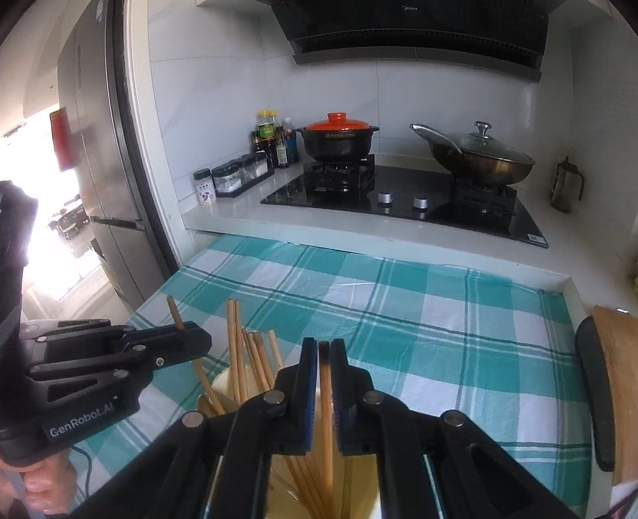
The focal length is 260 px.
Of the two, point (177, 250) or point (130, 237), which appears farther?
point (130, 237)

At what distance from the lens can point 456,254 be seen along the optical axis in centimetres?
45.8

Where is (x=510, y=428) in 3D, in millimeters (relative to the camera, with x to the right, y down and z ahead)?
(245, 209, 214)

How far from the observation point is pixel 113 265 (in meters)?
1.223

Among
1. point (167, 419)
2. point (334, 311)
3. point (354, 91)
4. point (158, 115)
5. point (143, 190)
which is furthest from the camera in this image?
point (354, 91)

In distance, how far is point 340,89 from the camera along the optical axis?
870 millimetres

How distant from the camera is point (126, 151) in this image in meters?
0.577

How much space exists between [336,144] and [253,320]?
51.7cm

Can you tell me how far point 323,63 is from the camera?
0.825 meters

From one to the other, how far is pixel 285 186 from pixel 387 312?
537mm

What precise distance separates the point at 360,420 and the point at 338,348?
3.7cm

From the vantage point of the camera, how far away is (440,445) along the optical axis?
0.057m

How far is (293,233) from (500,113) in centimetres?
84.6

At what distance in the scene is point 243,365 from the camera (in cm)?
20.4

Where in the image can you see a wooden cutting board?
(628, 385)

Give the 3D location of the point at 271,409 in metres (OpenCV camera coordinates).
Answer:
(-0.014, 0.044, 0.068)

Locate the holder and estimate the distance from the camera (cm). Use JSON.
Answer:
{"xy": [223, 384], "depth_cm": 19.8}

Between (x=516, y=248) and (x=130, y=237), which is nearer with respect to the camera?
(x=516, y=248)

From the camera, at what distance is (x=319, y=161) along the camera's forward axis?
75.7 cm
